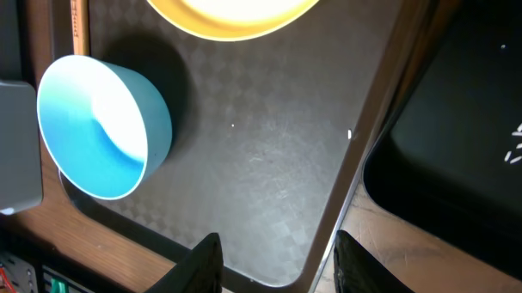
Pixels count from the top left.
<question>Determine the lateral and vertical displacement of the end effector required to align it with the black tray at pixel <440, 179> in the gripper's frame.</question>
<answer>11.6 centimeters right and 2.5 centimeters down</answer>
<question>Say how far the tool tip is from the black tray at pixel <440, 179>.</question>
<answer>15.2 centimeters</answer>
